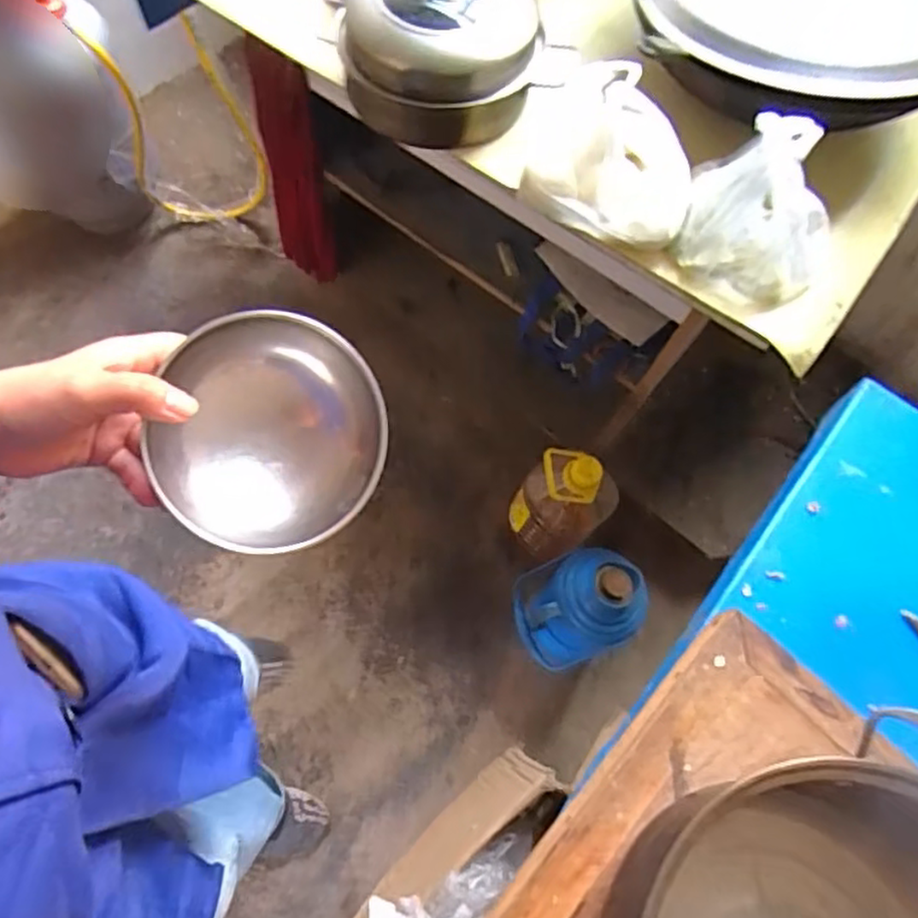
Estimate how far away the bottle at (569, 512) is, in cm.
125.8
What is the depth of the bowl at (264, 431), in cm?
42.6
